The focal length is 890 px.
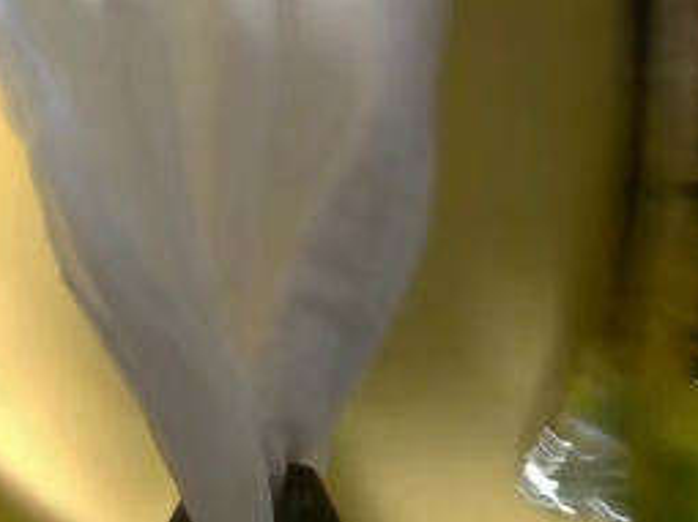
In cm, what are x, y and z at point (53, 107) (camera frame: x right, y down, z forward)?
(-4.0, -2.1, 11.7)

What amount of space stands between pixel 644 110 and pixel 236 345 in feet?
0.20

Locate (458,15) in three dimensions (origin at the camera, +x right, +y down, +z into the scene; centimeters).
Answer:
(1.5, -3.3, 12.1)

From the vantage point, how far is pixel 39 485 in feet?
0.40

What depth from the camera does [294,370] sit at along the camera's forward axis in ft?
0.41

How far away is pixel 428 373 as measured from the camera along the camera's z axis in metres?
0.13

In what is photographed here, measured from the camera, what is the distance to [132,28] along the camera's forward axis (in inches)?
4.56

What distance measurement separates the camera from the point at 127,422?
0.406ft

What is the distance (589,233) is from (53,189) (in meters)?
0.07

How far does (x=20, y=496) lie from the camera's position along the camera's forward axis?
0.12 metres

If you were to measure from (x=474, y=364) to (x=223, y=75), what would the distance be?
0.175ft

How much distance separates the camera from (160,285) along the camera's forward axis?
0.12 meters

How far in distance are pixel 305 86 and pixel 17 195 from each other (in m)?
0.04

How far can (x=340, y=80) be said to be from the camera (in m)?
0.12

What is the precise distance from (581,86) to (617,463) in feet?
0.17

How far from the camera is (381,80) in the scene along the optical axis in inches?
4.74

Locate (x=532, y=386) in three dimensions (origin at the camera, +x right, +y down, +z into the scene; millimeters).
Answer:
(25, 17, 129)

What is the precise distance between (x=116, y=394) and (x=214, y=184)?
3.3cm
